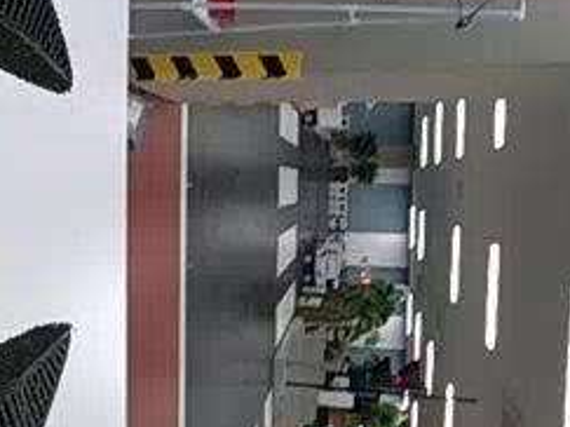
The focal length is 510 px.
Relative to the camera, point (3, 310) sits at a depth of 348 mm.
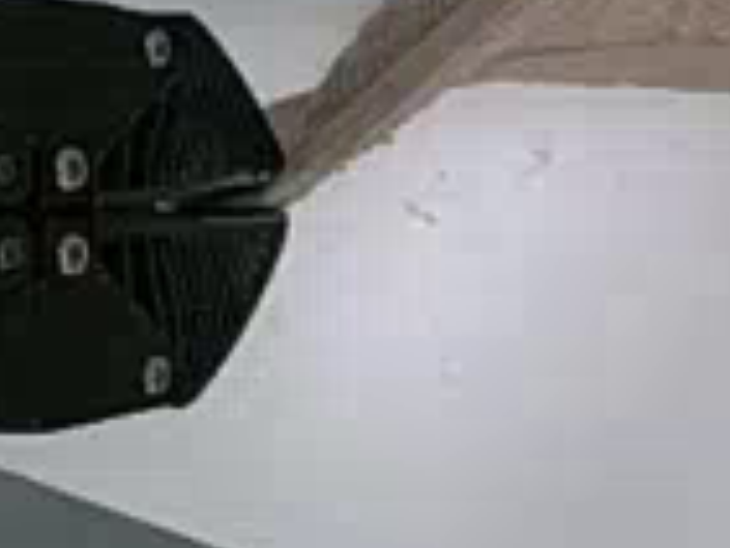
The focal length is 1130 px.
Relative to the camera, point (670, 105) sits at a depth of 310 mm.
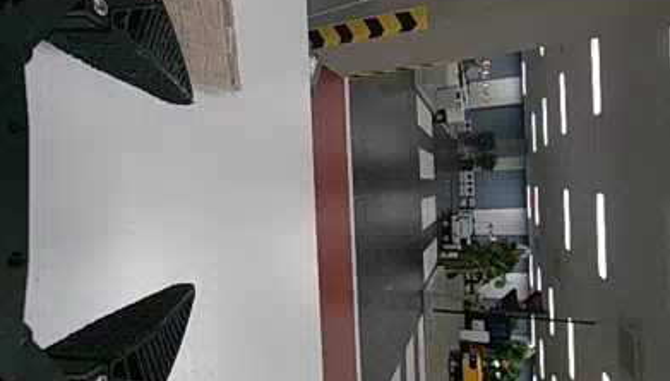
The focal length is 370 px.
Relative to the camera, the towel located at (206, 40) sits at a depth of 371 mm.
